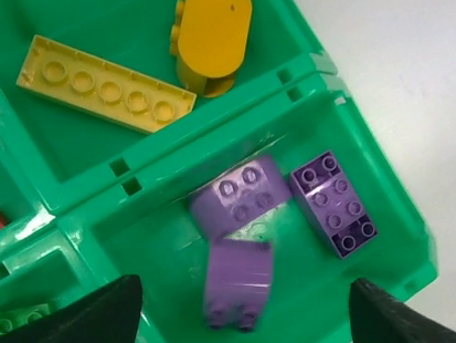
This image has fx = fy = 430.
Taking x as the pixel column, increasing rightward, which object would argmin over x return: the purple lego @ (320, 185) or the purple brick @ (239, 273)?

The purple brick.

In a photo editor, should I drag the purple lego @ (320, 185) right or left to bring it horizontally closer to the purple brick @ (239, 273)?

Left.

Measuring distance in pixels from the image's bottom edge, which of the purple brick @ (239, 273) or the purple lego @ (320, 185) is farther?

The purple lego.

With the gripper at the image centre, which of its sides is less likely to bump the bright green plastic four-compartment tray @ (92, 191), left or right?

Right.

